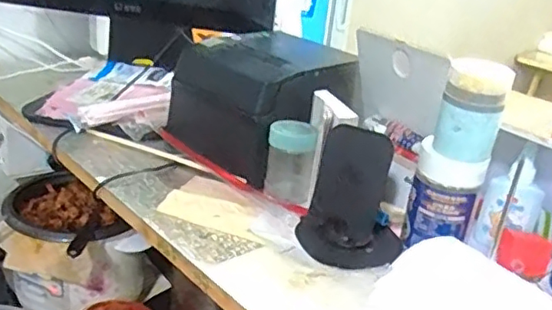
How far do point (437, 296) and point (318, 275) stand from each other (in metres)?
0.11

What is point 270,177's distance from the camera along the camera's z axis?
609 mm

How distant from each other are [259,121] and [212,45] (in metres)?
0.14

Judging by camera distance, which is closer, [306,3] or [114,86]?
[114,86]

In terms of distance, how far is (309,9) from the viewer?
4.507 ft

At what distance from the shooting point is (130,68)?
885 millimetres

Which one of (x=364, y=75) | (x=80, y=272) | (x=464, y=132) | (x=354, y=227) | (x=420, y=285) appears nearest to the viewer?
(x=420, y=285)

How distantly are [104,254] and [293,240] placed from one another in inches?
14.99

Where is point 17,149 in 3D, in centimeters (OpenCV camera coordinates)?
(-41.1, -0.9, 94.2)

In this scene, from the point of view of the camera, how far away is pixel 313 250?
1.733ft

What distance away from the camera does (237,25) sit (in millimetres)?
776

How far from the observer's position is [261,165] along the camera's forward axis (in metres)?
0.60

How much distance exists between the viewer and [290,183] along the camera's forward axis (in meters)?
0.62

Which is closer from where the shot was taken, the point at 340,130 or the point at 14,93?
the point at 340,130

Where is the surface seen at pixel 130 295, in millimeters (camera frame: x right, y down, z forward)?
(-214, 207, 878)

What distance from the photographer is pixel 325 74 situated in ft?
2.05

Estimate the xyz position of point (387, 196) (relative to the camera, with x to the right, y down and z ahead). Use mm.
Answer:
(110, 41, 600)

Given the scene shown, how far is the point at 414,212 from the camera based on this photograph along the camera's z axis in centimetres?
51.6

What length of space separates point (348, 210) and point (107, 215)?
441 mm

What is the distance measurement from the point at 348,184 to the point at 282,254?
81 mm

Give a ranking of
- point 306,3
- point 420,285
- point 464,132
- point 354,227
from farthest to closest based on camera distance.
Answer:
point 306,3, point 354,227, point 464,132, point 420,285

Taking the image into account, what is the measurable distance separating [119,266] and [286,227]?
38.7cm

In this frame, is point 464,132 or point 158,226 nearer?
point 464,132
